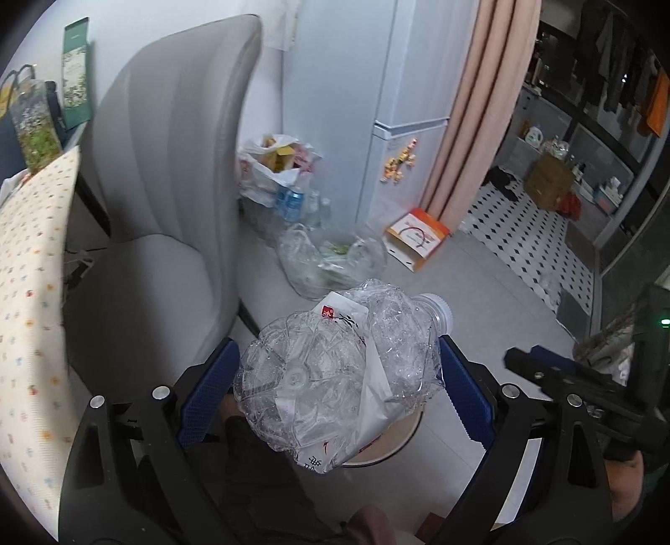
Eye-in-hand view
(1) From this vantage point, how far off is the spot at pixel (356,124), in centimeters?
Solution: 71cm
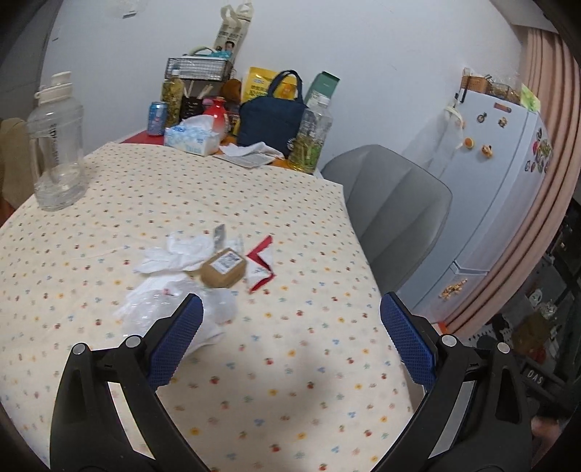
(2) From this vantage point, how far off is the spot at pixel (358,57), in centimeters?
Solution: 75cm
